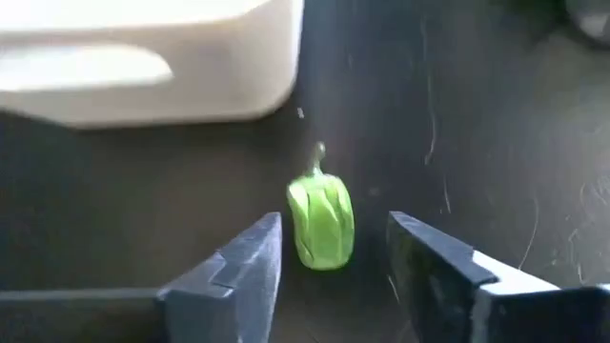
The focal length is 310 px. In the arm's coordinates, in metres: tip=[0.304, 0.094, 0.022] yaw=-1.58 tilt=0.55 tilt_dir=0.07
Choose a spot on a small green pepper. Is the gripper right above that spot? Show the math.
Small green pepper: at (318, 195)
Spot straight below the gripper: (339, 225)
Error right in the picture: about -0.007 m
Error up in the picture: about 0.010 m
Picture right, in the arm's axes = (cos(yaw), sin(yaw)) = (cos(-1.58), sin(-1.58)) = (-0.009, -1.000)
Picture up, in the arm's axes = (-sin(yaw), cos(yaw)) = (1.000, -0.009)
Move = error right * picture right + error up * picture up = -0.007 * (-0.009, -1.000) + 0.010 * (1.000, -0.009) = (0.010, 0.007) m
Target = tip + move = (0.304, 0.094) + (0.010, 0.007) = (0.314, 0.101) m
Length of the move = sqrt(0.010^2 + 0.007^2) = 0.012 m
Lined up (within 0.02 m)? 0.012 < 0.02, so yes
